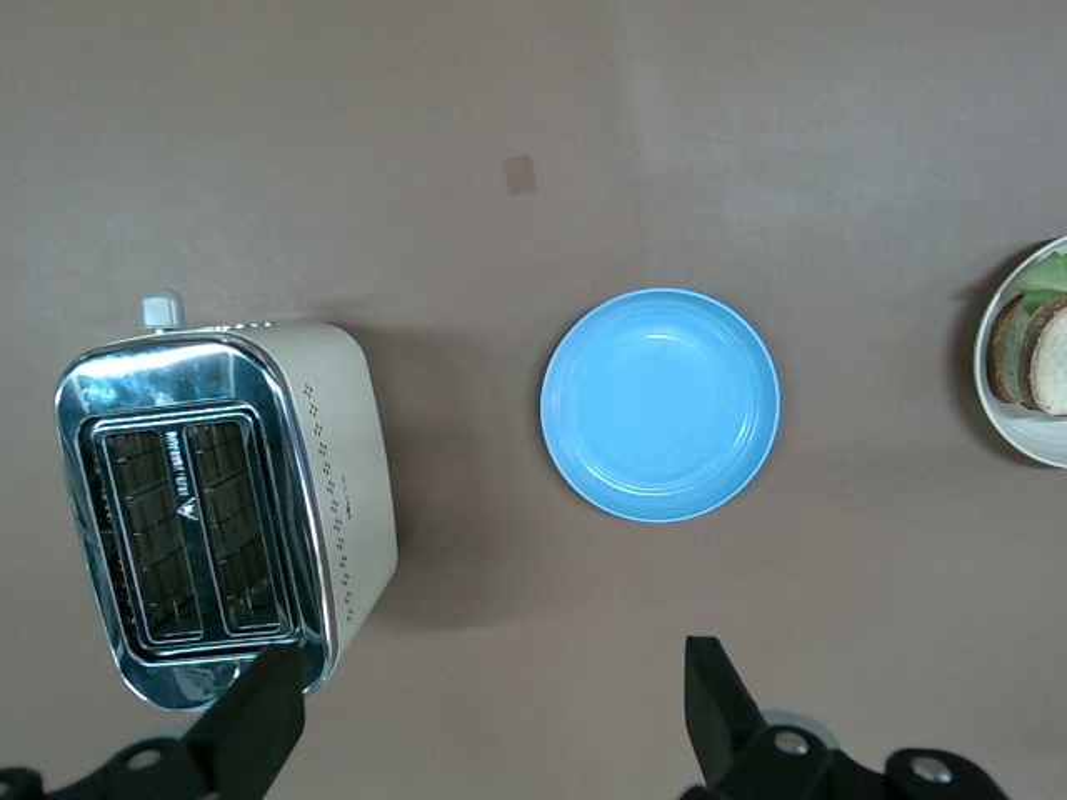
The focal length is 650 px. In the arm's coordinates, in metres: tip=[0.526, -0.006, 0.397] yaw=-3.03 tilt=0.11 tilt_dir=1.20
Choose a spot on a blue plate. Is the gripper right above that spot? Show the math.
Blue plate: pixel (661, 404)
Where the gripper would land: (548, 397)
Gap right in the image ≈ 0.096 m
Gap up in the image ≈ -0.010 m
Image right, in the arm's axes = (cos(yaw), sin(yaw)) = (cos(-3.03), sin(-3.03)) = (-0.994, -0.111)
Image up, in the arm's axes = (-sin(yaw), cos(yaw)) = (0.111, -0.994)
Move = gap right × image right + gap up × image up = 0.096 × (-0.994, -0.111) + (-0.010) × (0.111, -0.994) = (-0.097, -0.001) m
New position = tip + move = (0.526, -0.006) + (-0.097, -0.001) = (0.429, -0.007) m
Length of the move = √((-0.097)² + (-0.001)²) = 0.097 m
Lined up (within 0.02 m)? 0.097 ≥ 0.02, so no
